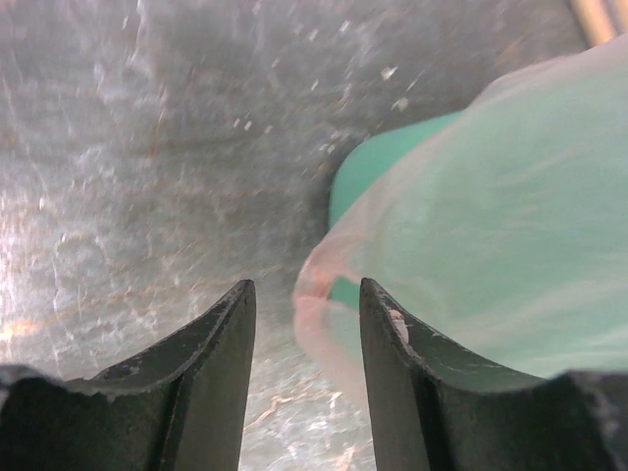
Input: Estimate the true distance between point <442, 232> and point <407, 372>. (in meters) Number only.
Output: 0.094
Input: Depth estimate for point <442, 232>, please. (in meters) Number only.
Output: 0.161
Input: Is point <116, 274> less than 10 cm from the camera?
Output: No
